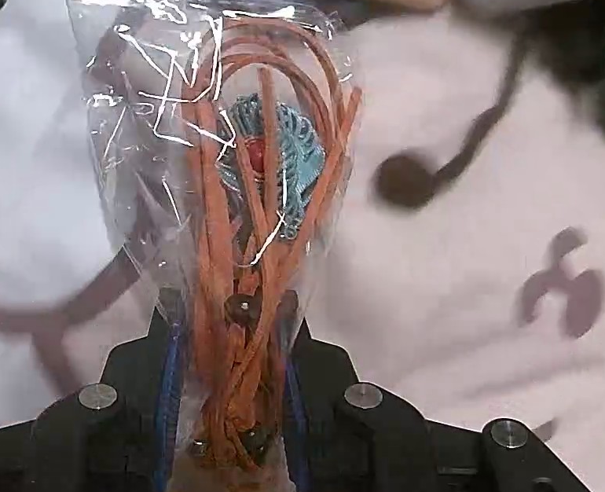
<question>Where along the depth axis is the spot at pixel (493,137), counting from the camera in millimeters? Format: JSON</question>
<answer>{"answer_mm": 141}</answer>
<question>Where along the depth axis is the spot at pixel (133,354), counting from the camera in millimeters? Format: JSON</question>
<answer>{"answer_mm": 94}</answer>
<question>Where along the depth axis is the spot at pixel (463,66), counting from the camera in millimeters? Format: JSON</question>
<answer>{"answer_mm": 147}</answer>
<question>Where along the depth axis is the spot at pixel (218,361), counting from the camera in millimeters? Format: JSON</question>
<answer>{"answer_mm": 107}</answer>
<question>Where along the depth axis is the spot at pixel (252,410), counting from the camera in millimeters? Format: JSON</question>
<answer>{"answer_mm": 107}</answer>
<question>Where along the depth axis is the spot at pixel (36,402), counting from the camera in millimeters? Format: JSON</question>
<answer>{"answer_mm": 128}</answer>
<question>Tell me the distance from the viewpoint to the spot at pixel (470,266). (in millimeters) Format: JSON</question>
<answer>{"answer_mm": 134}</answer>
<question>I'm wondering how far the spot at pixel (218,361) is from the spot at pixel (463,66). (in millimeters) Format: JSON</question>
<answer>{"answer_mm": 119}</answer>
